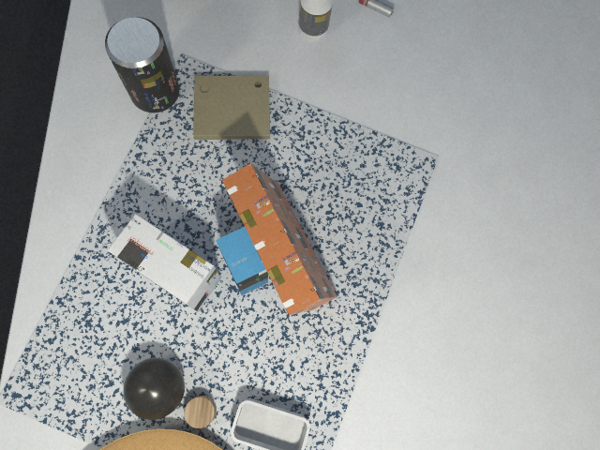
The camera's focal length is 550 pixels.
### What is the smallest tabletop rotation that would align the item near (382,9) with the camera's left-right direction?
28°

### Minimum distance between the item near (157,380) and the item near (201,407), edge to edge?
0.7 cm

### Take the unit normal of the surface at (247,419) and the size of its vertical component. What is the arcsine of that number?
90°

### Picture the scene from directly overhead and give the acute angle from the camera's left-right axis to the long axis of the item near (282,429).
17°

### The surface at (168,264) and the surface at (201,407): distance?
16.9 cm

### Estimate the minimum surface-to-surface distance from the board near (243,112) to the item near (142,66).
2.1 cm

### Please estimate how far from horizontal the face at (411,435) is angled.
0°

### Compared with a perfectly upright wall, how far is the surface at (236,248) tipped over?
90°

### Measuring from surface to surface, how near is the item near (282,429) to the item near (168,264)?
11.7 cm

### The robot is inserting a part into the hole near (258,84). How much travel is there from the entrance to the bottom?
0.9 cm

